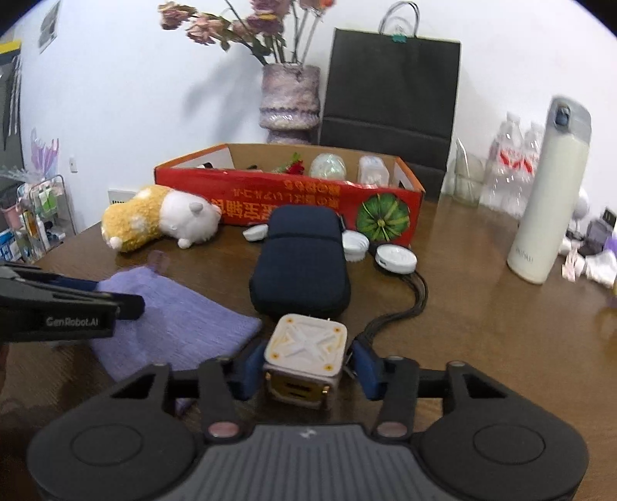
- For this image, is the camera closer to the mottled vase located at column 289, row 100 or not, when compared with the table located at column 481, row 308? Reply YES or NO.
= NO
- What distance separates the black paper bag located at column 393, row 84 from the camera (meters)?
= 0.414
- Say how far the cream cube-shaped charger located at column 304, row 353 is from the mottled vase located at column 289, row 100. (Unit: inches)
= 20.3
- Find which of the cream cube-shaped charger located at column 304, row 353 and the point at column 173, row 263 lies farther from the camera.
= point at column 173, row 263
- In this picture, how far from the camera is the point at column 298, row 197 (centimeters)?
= 29.1
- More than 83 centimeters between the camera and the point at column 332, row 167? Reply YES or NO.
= NO
